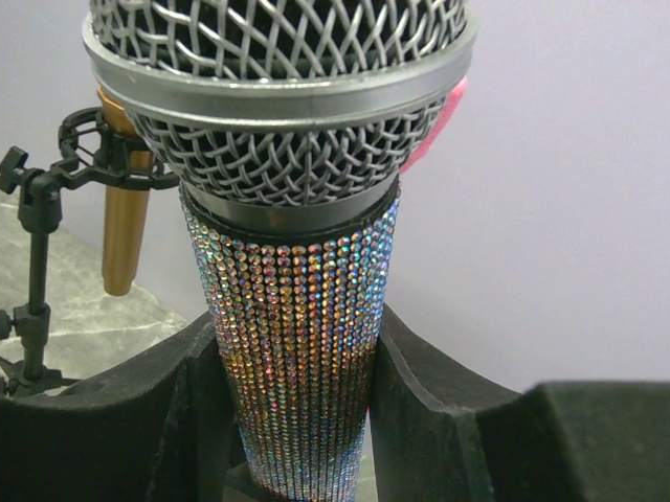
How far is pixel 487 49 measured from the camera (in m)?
0.337

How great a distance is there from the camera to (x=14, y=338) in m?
0.461

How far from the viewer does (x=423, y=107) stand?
0.062 metres

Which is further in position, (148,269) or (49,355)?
(148,269)

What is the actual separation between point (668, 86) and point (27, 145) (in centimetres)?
67.2

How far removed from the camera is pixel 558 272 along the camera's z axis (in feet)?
1.237

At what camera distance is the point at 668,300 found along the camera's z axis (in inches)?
13.86

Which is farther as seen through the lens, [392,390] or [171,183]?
[171,183]

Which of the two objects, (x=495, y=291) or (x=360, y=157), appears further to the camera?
(x=495, y=291)

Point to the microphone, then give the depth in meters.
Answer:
(299, 303), 0.081 meters

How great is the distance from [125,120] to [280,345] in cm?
26.8

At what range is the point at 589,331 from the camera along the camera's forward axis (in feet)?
1.270

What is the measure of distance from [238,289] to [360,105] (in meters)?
0.041

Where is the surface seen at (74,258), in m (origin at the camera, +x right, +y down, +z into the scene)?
(-0.332, 0.010, 0.565)

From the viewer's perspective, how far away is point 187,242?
529 millimetres

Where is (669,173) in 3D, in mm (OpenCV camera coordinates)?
(235, -55, 324)

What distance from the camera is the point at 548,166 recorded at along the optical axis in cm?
35.0

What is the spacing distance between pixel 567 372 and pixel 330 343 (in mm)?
393
